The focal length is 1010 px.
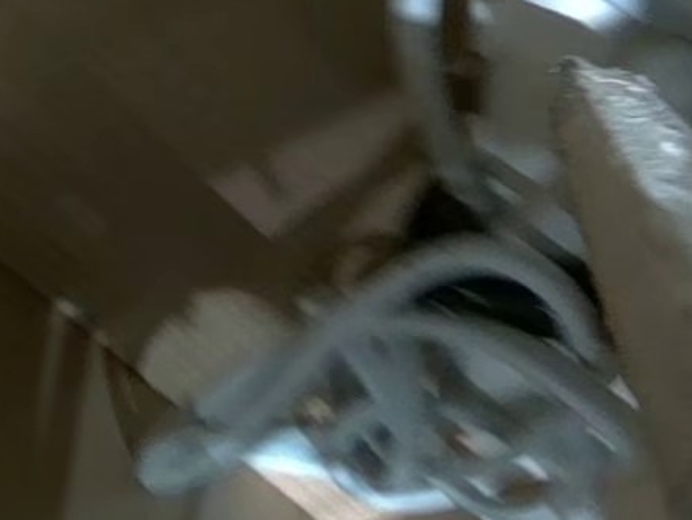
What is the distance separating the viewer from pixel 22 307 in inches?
8.16

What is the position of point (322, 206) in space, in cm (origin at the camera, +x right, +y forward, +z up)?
(-0.5, 20.5, 1.1)

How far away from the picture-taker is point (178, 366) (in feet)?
0.746

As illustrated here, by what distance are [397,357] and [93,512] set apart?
0.069 metres

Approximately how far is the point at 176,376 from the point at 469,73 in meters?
0.098

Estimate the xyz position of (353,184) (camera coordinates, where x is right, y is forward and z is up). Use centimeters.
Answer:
(0.1, 20.2, 1.5)

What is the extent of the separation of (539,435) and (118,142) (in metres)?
0.094

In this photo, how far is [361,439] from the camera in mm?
191

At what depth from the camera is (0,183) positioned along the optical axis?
0.647ft

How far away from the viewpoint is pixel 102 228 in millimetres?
204

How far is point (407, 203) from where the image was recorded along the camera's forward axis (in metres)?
0.205

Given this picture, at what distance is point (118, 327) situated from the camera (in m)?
0.220

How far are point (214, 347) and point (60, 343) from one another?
3.4 cm

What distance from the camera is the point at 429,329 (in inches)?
6.66

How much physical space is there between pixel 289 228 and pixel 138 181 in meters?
0.032

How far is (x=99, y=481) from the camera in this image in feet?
0.663

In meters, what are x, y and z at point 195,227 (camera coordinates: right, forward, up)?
(-0.031, 0.206, 0.007)

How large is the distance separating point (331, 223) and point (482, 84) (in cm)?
4.7
